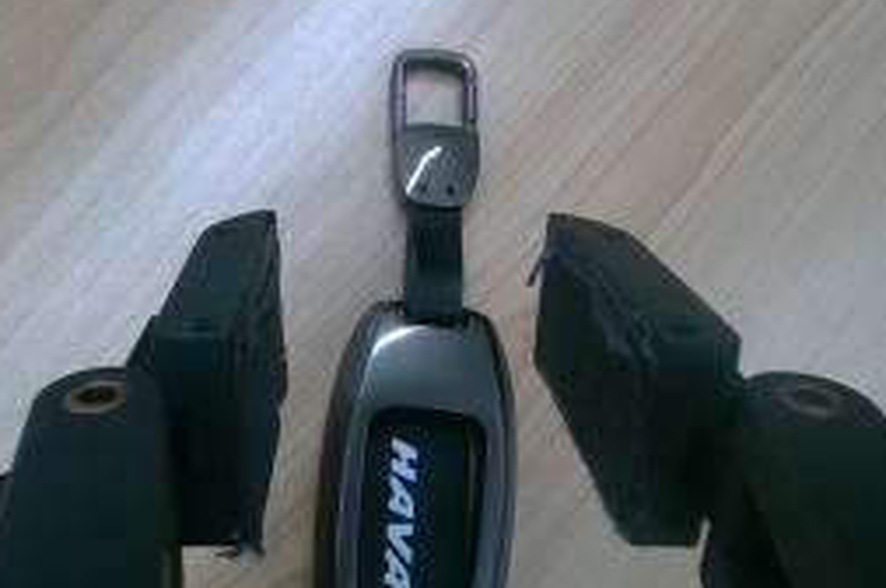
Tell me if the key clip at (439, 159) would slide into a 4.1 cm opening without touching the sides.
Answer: Yes
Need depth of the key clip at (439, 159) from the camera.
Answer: 18.1 cm
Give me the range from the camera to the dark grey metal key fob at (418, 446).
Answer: 16.4 cm
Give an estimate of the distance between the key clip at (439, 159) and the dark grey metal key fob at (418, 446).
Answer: 6.7 cm
